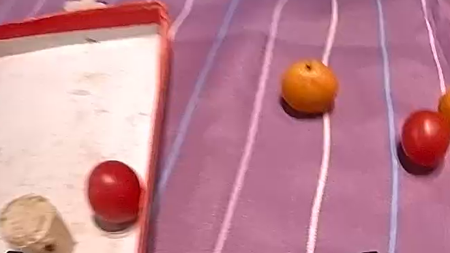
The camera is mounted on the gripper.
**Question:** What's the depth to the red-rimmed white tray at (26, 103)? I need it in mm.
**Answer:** I'd say 300 mm.

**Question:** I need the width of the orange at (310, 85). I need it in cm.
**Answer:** 3.5 cm

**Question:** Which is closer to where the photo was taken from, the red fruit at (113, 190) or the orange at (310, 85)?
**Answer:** The red fruit sits closer.

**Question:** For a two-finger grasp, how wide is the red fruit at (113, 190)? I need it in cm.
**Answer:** 2.8 cm, roughly.

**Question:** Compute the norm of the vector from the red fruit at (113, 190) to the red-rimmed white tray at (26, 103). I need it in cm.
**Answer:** 14.1 cm

